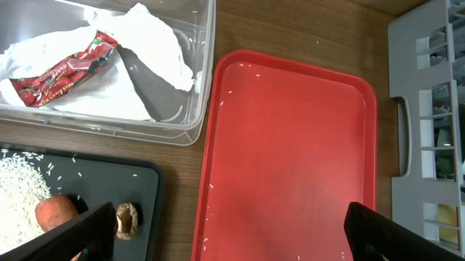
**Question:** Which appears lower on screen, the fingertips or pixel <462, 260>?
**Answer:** Pixel <462, 260>.

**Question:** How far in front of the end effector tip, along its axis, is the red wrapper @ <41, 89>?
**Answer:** About 198 millimetres.

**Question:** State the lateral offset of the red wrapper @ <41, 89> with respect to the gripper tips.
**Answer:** Left 227 millimetres.

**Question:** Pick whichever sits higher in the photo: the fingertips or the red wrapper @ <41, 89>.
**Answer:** The red wrapper @ <41, 89>.

